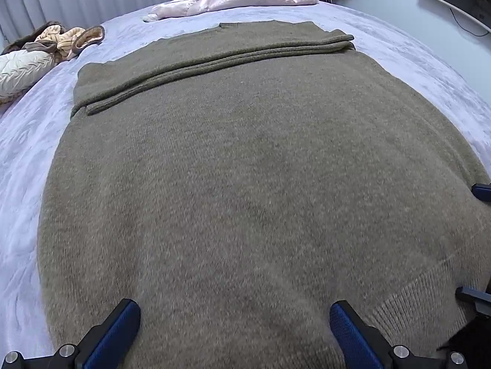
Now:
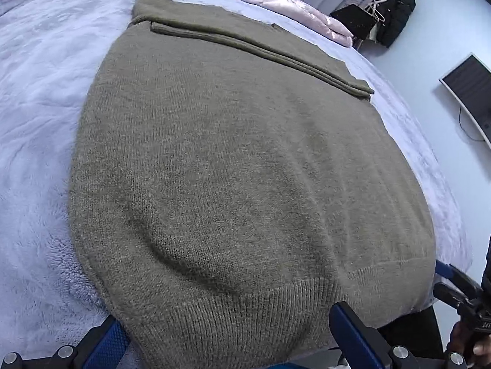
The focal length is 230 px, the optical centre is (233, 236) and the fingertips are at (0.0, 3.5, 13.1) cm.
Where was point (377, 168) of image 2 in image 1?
[386, 135]
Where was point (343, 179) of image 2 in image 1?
[326, 194]
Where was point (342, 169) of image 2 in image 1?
[321, 179]
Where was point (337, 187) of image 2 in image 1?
[317, 214]
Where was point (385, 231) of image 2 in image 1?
[412, 234]
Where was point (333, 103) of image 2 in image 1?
[303, 80]
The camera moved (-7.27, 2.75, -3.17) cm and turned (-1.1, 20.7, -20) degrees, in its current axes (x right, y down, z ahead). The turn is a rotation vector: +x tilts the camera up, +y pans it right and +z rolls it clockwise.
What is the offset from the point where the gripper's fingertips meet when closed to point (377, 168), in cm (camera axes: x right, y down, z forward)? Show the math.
Match in image 1: (386, 135)
Lens distortion: noticeable, but triangulation still works here
Without the rotation = (386, 135) rotated by (1.1, -20.7, 20) degrees = (308, 183)
Parallax in x = 308 - 377 = -69 px
Pixels from centre = 308 - 233 = 75 px
Depth = (focal length · move right - pixels from centre · move ahead) / parallax = (230 · (-7.27) - 75 · (-3.17)) / (-69) = (-1672.1 - (-237.75)) / (-69) = -1434.35 / (-69) = 20.8 cm
Right of the camera ≈ 15.9 cm
Down from the camera ≈ -7.4 cm
Offset = (right, down, depth) - fingertips = (15.9, -7.4, 20.8) - (0.0, 3.5, 13.1) = (15.9, -10.9, 7.7) cm
Between the fingers? no
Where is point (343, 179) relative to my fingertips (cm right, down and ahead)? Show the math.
Match in image 1: (326, 194)
Lens distortion: too large to triangulate
Estimated depth ≈ 16.1 cm
Right of the camera ≈ 8.6 cm
Down from the camera ≈ -4.4 cm
Offset = (right, down, depth) - fingertips = (8.6, -4.4, 16.1) - (0.0, 3.5, 13.1) = (8.6, -7.9, 3.0) cm
Between the fingers? no
